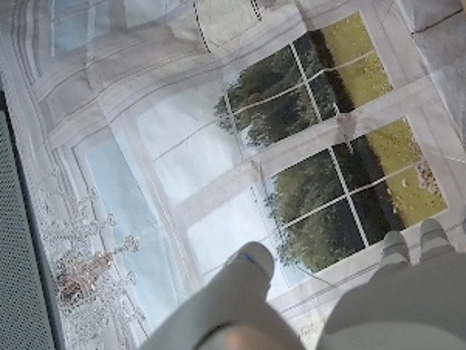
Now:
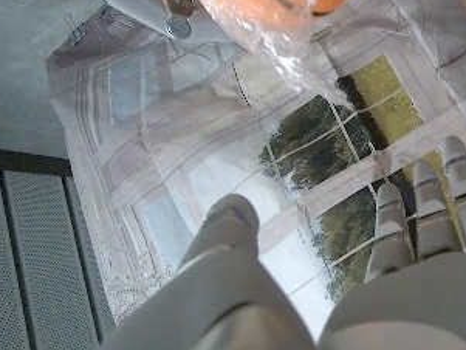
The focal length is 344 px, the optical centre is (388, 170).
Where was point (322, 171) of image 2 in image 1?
[282, 128]
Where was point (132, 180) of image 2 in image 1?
[73, 119]
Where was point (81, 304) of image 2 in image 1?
[23, 249]
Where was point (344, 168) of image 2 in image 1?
[305, 127]
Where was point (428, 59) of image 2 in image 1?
[403, 23]
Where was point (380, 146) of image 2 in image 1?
[345, 109]
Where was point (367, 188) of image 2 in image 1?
[327, 151]
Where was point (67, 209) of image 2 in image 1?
[11, 148]
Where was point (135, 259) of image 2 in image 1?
[74, 204]
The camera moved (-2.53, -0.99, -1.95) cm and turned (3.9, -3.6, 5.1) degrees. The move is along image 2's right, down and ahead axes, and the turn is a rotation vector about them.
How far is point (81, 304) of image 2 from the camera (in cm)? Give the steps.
Same point in image 1: (23, 249)
Lens distortion: small, but non-square pixels can throw off triangulation
Estimated depth ~ 123.0 cm
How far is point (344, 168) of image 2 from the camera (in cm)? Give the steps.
Same point in image 1: (305, 127)
Lens distortion: small
With the camera's turn undone = (305, 127) rotated by (-3.9, 3.6, -5.1) degrees = (326, 157)
Disparity in x = 326 - 344 = -18 px
Pixels from centre = 326 - 388 = -62 px
Depth = (focal length * move right - pixels from centre * move ahead) / disparity = (344 * (-2.53) - (-62) * (-1.95)) / (-18) = (-870.32 - 120.9) / (-18) = -991.22 / (-18) = 55.1 cm
